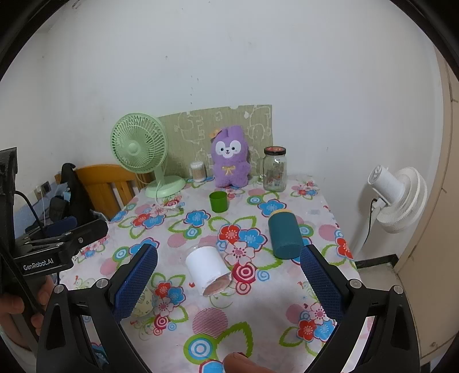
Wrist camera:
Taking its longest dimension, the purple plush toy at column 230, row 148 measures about 0.22 m.
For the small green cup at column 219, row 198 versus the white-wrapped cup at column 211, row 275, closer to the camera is the white-wrapped cup.
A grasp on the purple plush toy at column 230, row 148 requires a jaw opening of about 0.12 m.
